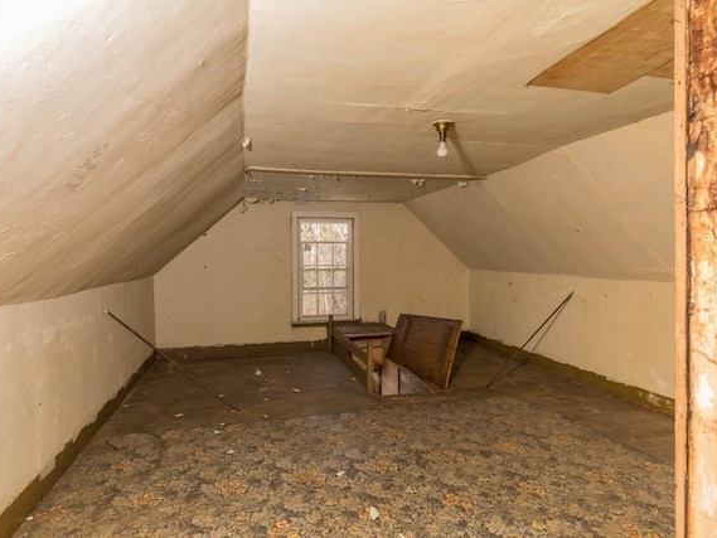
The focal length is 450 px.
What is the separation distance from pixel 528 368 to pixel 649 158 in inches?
117

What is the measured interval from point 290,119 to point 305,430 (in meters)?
2.21

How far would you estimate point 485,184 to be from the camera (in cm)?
444

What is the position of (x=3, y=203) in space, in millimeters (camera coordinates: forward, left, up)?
(1397, 1080, 199)

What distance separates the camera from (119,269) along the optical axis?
142 inches

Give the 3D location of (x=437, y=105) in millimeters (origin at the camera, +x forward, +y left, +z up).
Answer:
(2458, -432, 890)

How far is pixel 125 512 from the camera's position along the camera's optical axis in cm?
235

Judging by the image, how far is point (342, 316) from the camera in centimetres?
648

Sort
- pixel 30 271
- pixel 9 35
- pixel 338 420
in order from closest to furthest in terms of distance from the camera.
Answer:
pixel 9 35 < pixel 30 271 < pixel 338 420

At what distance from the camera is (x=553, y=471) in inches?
106

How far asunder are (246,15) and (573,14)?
1.13m

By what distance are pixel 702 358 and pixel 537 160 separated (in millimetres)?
3079

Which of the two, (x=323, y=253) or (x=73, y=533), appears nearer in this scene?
(x=73, y=533)

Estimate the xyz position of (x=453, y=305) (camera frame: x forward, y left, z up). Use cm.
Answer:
(684, -143, -55)

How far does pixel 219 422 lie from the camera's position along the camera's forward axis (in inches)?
142

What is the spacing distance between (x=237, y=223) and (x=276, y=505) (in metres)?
4.29

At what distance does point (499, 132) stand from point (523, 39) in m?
1.29

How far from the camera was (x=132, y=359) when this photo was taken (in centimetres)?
457

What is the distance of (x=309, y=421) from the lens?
3.58m

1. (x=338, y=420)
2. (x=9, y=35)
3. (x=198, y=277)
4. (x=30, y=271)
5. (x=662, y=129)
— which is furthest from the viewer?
(x=198, y=277)

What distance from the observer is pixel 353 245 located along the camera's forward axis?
6.47 m

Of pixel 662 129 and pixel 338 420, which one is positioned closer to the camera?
pixel 662 129
